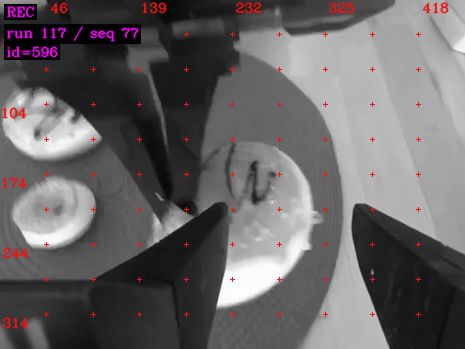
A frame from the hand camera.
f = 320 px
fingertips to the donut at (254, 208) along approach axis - 0.6 inches
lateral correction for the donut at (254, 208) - 0.5 inches to the left
